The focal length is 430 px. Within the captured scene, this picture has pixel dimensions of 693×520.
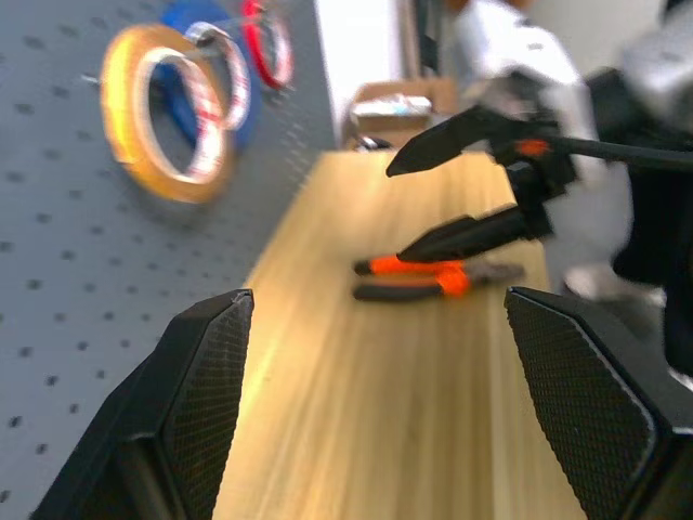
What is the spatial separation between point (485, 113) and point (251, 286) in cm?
27.7

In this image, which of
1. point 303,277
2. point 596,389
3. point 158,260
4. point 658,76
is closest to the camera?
point 596,389

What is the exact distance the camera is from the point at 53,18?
21.3 cm

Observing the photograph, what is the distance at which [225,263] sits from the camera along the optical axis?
15.18 inches

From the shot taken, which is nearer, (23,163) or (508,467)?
(23,163)

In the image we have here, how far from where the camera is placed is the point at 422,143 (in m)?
0.290

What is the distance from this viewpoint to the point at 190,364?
0.068 meters

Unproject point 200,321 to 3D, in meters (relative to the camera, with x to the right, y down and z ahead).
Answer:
(-0.027, 0.011, 0.079)

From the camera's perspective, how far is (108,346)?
257mm

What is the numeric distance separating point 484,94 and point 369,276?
24.4 cm

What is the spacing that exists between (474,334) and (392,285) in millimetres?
86

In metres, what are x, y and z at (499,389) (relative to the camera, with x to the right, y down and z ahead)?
(0.111, 0.093, 0.311)

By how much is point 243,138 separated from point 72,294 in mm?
210

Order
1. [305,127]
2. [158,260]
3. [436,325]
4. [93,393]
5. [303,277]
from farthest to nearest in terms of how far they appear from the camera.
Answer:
[305,127], [303,277], [436,325], [158,260], [93,393]

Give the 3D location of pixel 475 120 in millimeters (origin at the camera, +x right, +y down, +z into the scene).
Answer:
(76, -84, 253)

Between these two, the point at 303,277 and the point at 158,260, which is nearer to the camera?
the point at 158,260

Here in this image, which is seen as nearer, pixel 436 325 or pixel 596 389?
pixel 596 389

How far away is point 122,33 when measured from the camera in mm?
255

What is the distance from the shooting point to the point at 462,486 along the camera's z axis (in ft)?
0.856

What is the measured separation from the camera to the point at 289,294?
41.1 centimetres

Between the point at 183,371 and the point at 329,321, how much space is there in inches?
12.42

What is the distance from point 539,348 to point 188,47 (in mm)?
277

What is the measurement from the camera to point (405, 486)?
264 mm
